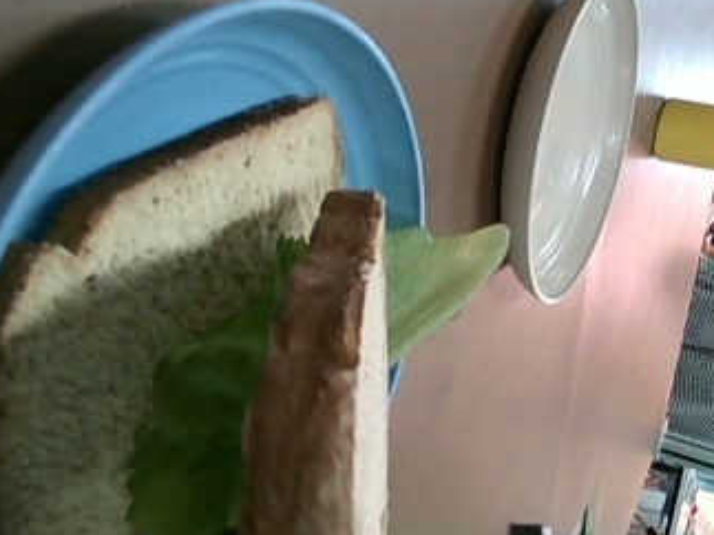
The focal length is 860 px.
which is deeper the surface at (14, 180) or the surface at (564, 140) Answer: My answer is the surface at (564, 140).
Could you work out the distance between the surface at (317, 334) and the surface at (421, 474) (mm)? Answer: Just about 336 millimeters.
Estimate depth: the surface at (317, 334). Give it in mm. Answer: 155 millimeters.
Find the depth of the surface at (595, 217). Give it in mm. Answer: Somewhere near 598 millimeters.
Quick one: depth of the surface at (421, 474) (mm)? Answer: Around 472 millimeters.
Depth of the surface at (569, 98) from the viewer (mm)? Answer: I'd estimate 521 millimeters.
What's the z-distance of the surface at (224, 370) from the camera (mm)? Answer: I'd estimate 224 millimeters.
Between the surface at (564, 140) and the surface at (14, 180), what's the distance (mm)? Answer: Around 421 millimeters.
